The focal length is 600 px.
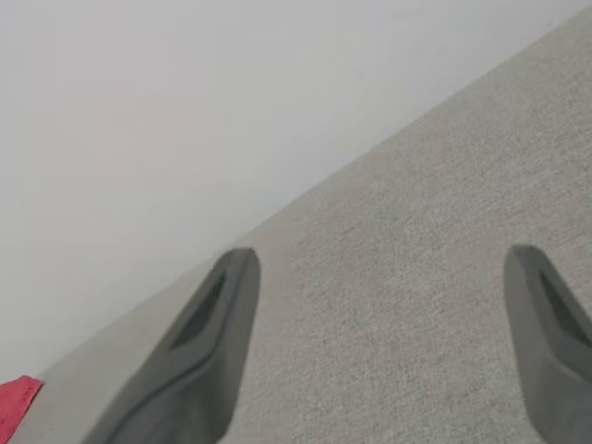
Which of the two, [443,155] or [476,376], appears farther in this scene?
[443,155]

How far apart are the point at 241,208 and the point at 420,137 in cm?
32.5

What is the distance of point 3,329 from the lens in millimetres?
816

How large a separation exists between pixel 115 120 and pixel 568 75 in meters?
0.456

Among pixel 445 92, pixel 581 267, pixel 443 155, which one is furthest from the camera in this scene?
pixel 445 92

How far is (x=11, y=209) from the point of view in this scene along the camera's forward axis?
2.321ft

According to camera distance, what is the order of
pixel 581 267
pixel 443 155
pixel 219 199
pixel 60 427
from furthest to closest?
pixel 219 199 > pixel 60 427 > pixel 443 155 > pixel 581 267

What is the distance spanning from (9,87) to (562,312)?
0.641 meters

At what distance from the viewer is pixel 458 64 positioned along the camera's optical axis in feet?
1.838

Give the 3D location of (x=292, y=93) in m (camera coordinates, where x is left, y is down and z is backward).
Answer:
(0.003, -0.127, -0.595)

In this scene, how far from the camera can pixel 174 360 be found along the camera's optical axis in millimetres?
86

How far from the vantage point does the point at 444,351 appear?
0.828 feet

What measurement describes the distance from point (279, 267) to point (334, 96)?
251 millimetres

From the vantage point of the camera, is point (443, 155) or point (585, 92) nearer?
point (585, 92)

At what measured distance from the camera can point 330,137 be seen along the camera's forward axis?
61.9 centimetres

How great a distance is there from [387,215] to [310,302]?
65mm

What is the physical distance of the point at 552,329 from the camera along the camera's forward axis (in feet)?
0.275

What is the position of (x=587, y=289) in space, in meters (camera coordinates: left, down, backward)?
(-0.110, 0.026, -0.221)

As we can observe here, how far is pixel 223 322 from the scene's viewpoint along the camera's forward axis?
9.2 centimetres

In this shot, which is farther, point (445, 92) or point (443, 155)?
point (445, 92)

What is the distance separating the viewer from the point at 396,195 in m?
0.356

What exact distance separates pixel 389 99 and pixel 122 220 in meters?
0.327

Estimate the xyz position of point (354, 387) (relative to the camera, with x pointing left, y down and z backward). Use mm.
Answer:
(-27, 73, -277)
